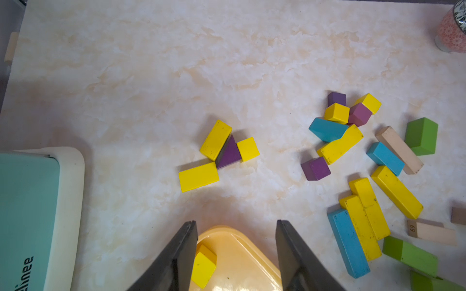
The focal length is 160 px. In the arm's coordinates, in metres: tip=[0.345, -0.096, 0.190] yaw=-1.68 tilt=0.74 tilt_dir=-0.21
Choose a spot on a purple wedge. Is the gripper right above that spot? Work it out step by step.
Purple wedge: pixel (229, 152)
Going straight down, the gripper lands at: (224, 203)
Error right in the image ≈ 0.005 m
Error up in the image ≈ 0.073 m
Image right, in the arm's axes = (cos(yaw), sin(yaw)) = (cos(-1.68), sin(-1.68)) = (-0.109, -0.994)
Image up, in the arm's axes = (-sin(yaw), cos(yaw)) = (0.994, -0.109)
Move = error right × image right + error up × image up = 0.005 × (-0.109, -0.994) + 0.073 × (0.994, -0.109) = (0.072, -0.013) m
Goal = tip + move = (0.345, -0.096) + (0.072, -0.013) = (0.417, -0.109) m
Distance to move = √(0.072² + (-0.013)²) = 0.073 m
Lined up (within 0.02 m)? 0.073 ≥ 0.02, so no
